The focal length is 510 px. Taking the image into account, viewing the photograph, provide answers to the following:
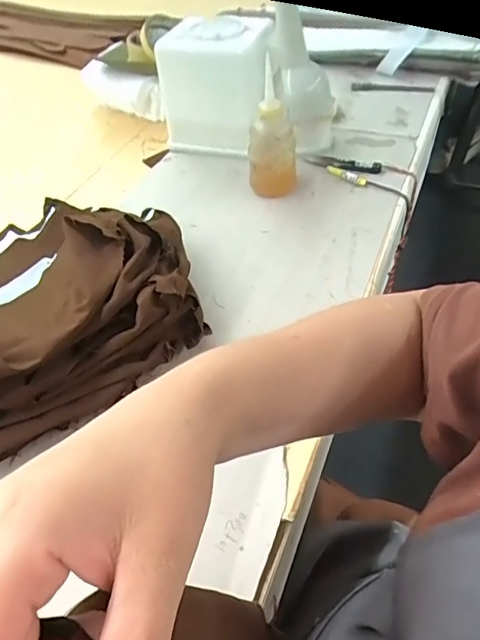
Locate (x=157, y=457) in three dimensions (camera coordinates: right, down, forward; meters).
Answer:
(-0.028, 0.047, 0.171)

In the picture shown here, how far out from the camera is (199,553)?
375 mm

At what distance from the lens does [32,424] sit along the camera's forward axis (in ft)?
1.465

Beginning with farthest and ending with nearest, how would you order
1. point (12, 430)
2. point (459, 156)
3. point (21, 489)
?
point (459, 156) > point (12, 430) > point (21, 489)

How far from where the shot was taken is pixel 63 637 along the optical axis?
16.2 cm

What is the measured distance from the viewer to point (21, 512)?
0.145 m

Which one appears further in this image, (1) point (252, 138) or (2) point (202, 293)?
(1) point (252, 138)

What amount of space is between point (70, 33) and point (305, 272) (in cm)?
82.6

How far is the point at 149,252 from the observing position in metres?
0.519

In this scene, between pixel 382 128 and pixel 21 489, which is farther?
pixel 382 128

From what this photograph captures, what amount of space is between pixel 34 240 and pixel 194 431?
51.8 centimetres

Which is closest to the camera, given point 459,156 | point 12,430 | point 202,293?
point 12,430

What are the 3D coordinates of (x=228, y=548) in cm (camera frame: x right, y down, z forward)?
(-0.8, 17.3, 38.3)

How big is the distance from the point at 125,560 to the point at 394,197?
0.629 metres

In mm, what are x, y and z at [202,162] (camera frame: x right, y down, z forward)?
(-55, -234, 752)

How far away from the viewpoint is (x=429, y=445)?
12.14 inches

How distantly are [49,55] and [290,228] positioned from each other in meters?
0.746

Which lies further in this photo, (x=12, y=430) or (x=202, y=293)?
(x=202, y=293)

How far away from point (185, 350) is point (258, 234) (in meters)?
0.205

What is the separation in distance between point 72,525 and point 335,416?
0.180 m

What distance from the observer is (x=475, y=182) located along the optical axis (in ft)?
6.962

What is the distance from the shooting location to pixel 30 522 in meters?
0.144

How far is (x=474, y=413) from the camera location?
280mm
